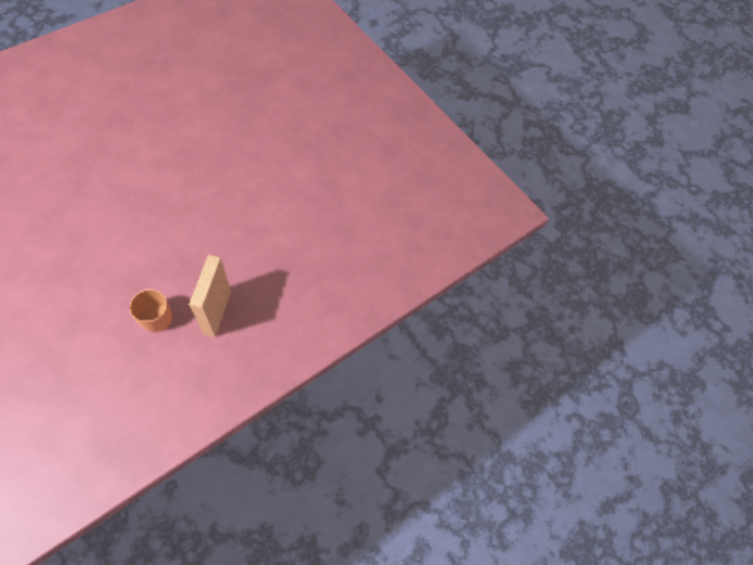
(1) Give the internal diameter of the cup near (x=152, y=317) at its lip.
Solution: ~2 inches
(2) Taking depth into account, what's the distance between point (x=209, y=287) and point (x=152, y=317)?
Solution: ~6 inches
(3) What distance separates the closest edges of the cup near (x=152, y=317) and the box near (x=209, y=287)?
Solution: ~2 inches
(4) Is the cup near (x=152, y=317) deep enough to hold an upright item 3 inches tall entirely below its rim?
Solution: no
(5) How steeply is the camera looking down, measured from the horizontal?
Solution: ~61 deg
